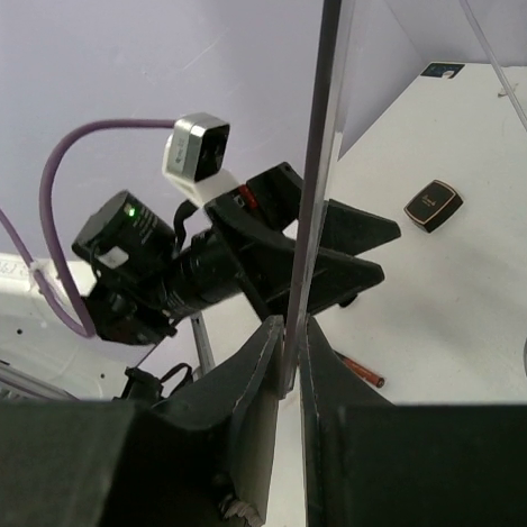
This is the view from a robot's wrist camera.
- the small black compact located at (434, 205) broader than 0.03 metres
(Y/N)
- Y
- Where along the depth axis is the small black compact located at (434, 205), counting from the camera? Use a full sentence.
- The camera sees the small black compact located at (434, 205) at a depth of 0.596 metres.
